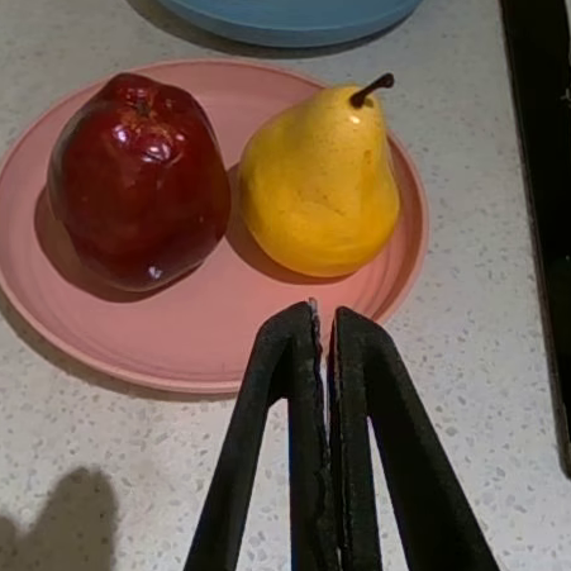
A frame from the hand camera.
Once the photo is flipped left to right, which side of the frame holds the red apple, right or left? Format: JSON
Answer:
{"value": "right"}
On the horizontal interval spanning the centers of the yellow pear and the red apple, which end, left or right, is the red apple at? Format: JSON
Answer:
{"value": "left"}
Would the horizontal pixel coordinate of the centre be smaller than that of the pink plate at pixel x=166, y=338? Format: JSON
Answer:
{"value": "no"}
